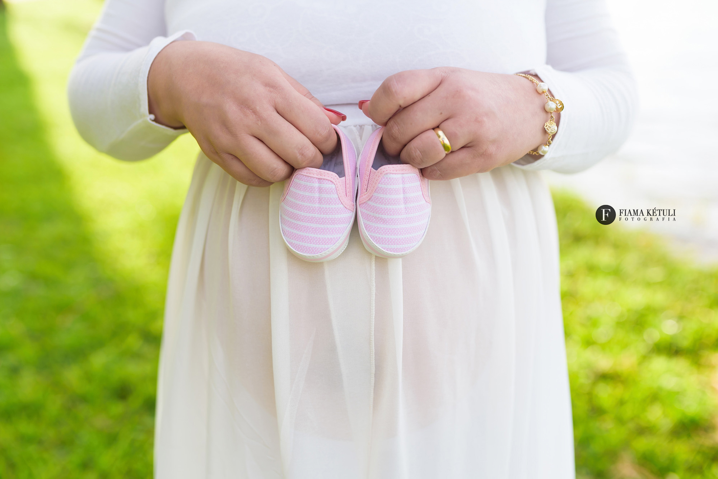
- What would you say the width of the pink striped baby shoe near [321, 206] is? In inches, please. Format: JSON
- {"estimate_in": 2.1}
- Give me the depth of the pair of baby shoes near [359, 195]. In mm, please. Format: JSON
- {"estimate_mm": 460}
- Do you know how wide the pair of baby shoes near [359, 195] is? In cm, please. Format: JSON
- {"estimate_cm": 10.7}
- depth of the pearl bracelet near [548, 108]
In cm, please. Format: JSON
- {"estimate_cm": 48.0}
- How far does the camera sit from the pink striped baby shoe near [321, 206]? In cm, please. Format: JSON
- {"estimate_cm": 45.0}
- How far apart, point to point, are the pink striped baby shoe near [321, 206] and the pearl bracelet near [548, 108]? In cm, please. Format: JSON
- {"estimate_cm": 19.2}
